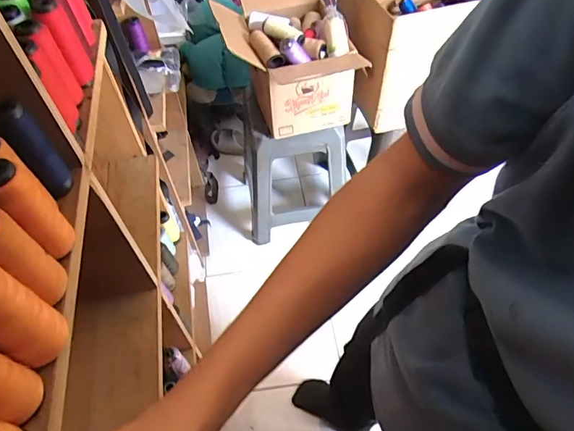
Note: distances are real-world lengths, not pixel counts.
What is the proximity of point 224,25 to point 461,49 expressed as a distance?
0.820 metres

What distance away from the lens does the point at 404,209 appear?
1.067ft

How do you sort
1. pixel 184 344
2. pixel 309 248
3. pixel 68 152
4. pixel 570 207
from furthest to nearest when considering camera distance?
pixel 184 344, pixel 68 152, pixel 309 248, pixel 570 207

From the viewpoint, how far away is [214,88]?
164.0 centimetres

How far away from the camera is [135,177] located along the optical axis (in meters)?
0.955

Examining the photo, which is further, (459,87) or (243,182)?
(243,182)

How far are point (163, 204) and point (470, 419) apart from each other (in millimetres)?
894

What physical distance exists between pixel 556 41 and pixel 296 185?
148.8 cm

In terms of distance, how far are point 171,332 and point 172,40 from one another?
81.2 cm

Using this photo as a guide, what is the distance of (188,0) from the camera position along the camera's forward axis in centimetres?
129.9

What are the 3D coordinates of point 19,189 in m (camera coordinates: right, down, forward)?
(-0.222, -0.022, 0.345)

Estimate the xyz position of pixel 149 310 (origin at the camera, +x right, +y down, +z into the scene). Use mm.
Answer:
(-241, 165, 743)

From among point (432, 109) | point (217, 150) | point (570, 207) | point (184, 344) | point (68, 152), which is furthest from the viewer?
point (217, 150)

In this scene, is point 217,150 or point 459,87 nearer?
point 459,87

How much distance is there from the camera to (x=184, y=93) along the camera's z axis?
5.358 ft

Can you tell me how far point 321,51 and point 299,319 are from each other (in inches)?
35.49

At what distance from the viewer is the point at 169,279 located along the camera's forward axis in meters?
1.058

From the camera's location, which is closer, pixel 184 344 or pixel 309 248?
pixel 309 248

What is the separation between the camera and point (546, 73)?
231 millimetres

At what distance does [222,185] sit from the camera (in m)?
1.720

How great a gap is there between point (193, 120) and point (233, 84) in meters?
0.248

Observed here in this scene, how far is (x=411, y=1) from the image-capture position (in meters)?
1.307

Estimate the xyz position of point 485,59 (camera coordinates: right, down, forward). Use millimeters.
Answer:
(116, -92, 259)
